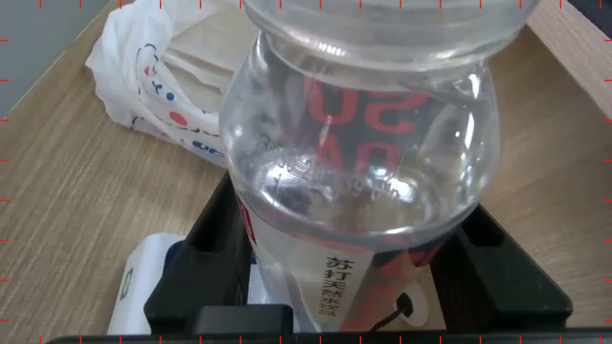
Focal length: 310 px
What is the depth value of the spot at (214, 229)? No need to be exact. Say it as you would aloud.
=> Four inches
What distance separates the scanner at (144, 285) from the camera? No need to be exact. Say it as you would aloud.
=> Six inches
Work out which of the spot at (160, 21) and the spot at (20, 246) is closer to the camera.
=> The spot at (20, 246)
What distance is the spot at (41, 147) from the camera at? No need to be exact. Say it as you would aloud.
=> Nine inches
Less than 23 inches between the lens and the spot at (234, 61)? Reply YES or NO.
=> YES
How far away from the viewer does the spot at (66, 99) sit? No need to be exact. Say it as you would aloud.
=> Ten inches
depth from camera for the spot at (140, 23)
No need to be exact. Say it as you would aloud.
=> Nine inches
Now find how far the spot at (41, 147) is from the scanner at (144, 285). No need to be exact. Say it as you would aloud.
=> Five inches
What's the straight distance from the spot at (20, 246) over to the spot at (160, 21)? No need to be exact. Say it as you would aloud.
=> Seven inches
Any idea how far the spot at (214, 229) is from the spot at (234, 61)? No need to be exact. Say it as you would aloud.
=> Twelve inches
